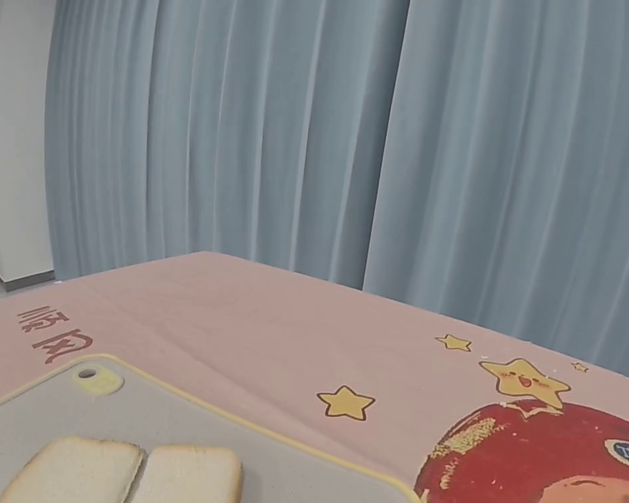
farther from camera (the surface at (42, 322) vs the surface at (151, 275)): surface at (151, 275)
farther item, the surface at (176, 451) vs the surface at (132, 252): surface at (132, 252)
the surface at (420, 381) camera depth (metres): 0.236
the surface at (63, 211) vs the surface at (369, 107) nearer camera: surface at (369, 107)
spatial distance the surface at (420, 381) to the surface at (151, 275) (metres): 0.376
